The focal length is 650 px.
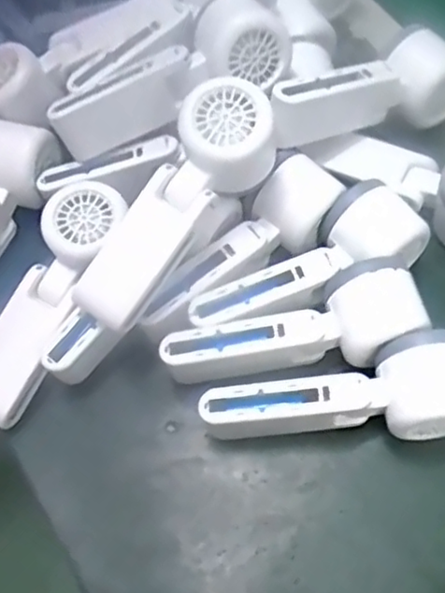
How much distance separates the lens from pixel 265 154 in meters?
0.410

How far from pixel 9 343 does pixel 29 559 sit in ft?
2.207

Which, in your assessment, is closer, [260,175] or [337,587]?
[337,587]

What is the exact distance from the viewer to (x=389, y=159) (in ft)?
1.529

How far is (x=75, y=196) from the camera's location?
432 mm

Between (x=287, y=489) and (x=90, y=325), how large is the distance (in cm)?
16.2

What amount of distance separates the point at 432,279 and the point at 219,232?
0.155 m

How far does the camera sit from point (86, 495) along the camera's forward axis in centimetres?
39.6

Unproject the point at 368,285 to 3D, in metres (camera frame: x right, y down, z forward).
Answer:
(0.090, -0.007, 0.397)

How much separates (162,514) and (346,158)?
273 millimetres

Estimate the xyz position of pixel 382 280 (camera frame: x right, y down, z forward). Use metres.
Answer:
(0.099, -0.010, 0.396)

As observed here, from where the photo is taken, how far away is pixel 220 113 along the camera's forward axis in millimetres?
393

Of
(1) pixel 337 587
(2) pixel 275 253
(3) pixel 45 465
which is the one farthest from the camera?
(2) pixel 275 253

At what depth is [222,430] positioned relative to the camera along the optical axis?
419 millimetres

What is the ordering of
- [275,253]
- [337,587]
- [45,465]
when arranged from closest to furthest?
[337,587] < [45,465] < [275,253]

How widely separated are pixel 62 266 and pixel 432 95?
28.8 cm

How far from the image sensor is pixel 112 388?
0.432 m

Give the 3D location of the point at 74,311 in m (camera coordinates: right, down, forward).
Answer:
(-0.093, 0.010, 0.419)

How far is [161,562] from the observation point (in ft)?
1.237

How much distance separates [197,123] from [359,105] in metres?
0.132

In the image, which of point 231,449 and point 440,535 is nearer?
point 440,535

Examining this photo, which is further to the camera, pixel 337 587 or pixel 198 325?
pixel 198 325

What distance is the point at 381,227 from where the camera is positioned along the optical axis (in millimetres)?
417
